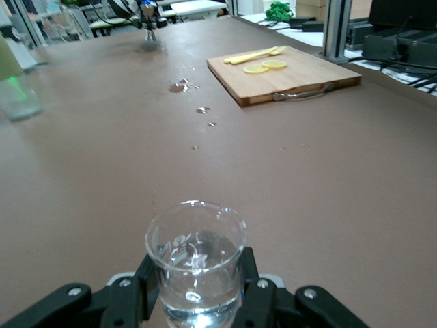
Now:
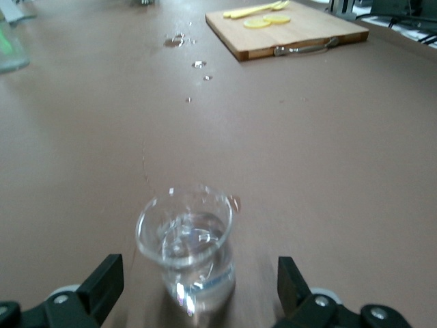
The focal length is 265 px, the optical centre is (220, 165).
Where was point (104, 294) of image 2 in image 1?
on the gripper
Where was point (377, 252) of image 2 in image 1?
[386, 308]
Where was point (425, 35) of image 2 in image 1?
[415, 78]
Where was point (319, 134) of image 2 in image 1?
[322, 182]
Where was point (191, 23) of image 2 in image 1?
[194, 68]
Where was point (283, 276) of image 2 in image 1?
on the gripper
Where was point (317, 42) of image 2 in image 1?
[313, 87]
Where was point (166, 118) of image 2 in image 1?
[173, 166]
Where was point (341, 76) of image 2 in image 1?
[339, 121]
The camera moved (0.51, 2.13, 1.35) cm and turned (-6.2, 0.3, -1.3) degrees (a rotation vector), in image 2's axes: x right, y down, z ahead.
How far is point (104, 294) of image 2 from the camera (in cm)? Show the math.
In image 1: it moves with the camera, so can't triangulate
Estimated depth ~ 12.5 cm
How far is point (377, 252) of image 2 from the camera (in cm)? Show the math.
In image 1: (386, 308)
Lens distortion: small
Without the rotation = (386, 308) rotated by (6.2, -0.3, 1.3) degrees = (373, 276)
Parallax in y = 276 - 252 = 24 px
Pixels from centre = 276 - 165 = 111 px
Depth = (focal length * move down - pixels from centre * move ahead) / parallax = (265 * 2.13 - 111 * 1.35) / 24 = (564.45 - 149.85) / 24 = 414.6 / 24 = 17.3 cm
